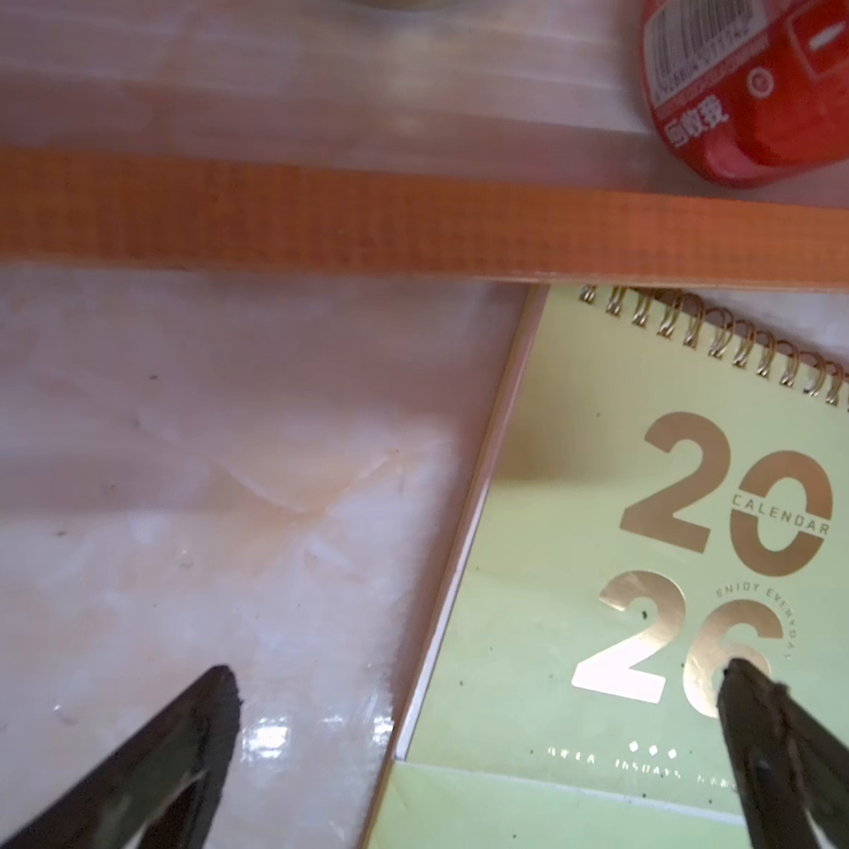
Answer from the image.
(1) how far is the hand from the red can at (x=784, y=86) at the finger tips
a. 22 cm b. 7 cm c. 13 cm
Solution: c. 13 cm
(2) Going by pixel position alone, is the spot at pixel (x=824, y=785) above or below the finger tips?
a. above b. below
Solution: b. below
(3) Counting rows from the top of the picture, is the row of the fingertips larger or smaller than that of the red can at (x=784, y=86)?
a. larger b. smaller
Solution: a. larger
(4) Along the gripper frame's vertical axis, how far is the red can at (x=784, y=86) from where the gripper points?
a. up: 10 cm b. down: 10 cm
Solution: a. up: 10 cm
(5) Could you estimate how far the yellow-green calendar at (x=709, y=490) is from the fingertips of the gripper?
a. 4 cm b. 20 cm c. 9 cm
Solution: c. 9 cm
